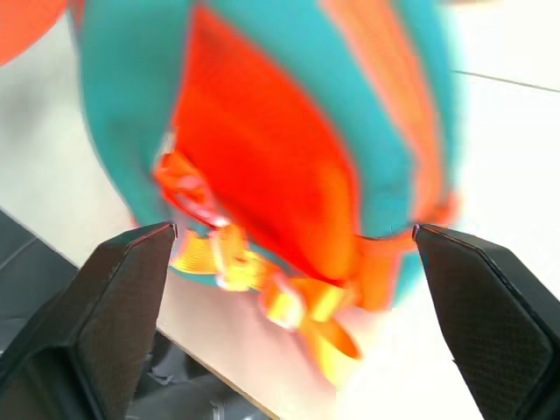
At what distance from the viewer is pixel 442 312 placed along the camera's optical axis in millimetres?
88

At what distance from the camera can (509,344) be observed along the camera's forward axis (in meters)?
0.063

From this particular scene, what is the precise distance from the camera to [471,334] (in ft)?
0.243

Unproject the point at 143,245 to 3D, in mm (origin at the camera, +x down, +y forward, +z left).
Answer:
(8, 81, 31)

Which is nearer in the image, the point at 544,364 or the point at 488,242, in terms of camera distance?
the point at 544,364

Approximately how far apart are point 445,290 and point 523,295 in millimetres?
25

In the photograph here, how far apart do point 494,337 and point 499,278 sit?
0.037 feet

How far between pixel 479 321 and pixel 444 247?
0.021 metres

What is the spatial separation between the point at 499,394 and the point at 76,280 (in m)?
0.085

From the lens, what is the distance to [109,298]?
63 mm

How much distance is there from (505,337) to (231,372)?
0.683ft

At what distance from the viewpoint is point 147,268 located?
3.27 inches

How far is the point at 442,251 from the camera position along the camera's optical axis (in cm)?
8.9

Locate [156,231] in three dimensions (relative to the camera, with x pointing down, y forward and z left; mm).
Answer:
(6, 93, 32)

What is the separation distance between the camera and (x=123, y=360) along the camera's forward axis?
7.0 centimetres

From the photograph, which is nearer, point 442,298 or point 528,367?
point 528,367

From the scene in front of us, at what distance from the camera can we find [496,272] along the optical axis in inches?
2.68

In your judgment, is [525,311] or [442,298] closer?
[525,311]

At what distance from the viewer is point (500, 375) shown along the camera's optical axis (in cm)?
6.5

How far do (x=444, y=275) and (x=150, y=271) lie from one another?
7.4 centimetres

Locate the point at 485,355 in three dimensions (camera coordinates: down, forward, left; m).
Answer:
(0.030, 0.069, -0.043)
